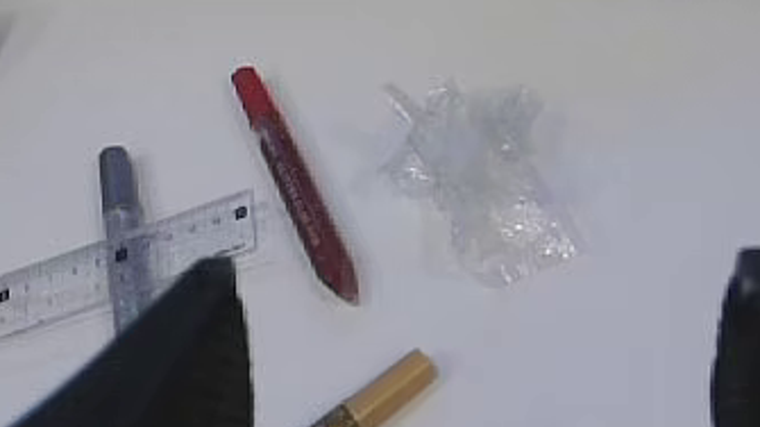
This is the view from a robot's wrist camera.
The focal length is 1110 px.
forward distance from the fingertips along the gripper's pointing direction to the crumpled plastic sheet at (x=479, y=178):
29.2 centimeters
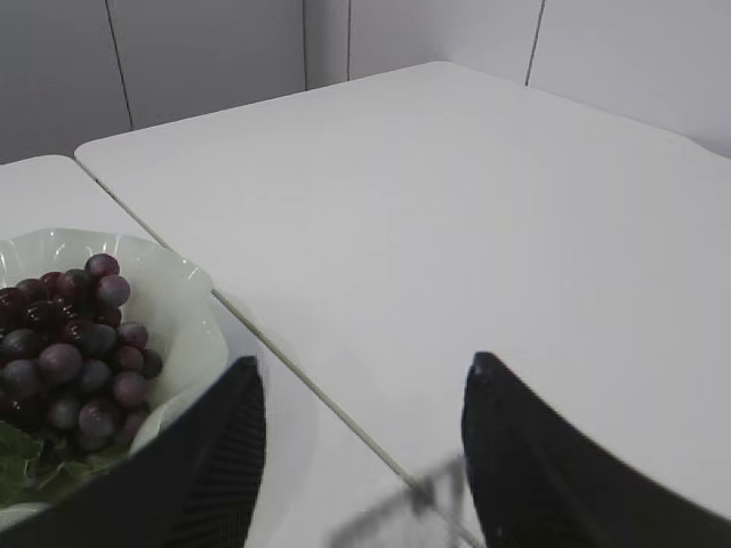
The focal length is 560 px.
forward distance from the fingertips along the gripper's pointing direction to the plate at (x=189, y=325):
17.8 centimeters
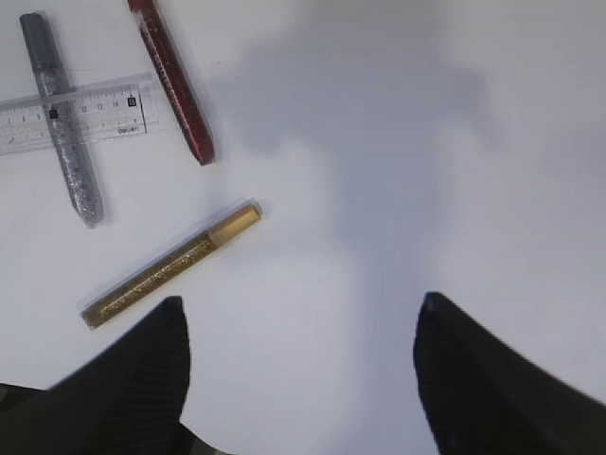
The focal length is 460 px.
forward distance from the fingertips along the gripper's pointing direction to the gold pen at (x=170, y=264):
15.2 centimeters
